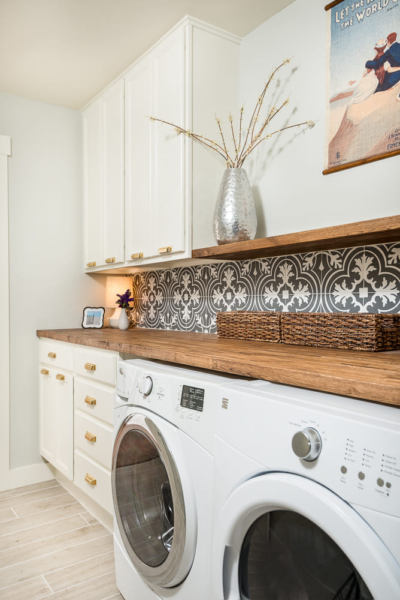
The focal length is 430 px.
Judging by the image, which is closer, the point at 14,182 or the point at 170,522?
the point at 170,522

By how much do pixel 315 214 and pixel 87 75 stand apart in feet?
5.42

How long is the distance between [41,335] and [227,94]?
1.82 metres

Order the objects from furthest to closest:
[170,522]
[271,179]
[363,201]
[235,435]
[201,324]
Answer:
1. [201,324]
2. [271,179]
3. [363,201]
4. [170,522]
5. [235,435]

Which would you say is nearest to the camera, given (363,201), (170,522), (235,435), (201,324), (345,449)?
(345,449)

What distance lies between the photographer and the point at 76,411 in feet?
7.59

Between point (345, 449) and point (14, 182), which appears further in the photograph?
point (14, 182)

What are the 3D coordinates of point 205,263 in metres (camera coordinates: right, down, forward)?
(0.03, -0.20, 2.32)

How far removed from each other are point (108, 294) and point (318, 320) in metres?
1.95

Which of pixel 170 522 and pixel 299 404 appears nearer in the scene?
pixel 299 404

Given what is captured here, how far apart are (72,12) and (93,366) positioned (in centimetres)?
162

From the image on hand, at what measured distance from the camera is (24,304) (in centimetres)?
279

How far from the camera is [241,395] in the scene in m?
1.02

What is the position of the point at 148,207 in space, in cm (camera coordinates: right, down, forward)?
(-28, -49, 231)

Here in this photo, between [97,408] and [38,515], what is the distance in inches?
30.2

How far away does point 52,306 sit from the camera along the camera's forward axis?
290 centimetres

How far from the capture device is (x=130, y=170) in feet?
8.11

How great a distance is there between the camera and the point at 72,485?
2.54 m

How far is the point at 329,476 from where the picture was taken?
770mm

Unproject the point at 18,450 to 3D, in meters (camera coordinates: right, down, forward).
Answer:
(-1.15, 0.95, 2.73)

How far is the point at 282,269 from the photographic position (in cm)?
195

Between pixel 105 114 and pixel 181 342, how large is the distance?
5.52 feet

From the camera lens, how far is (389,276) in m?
1.54
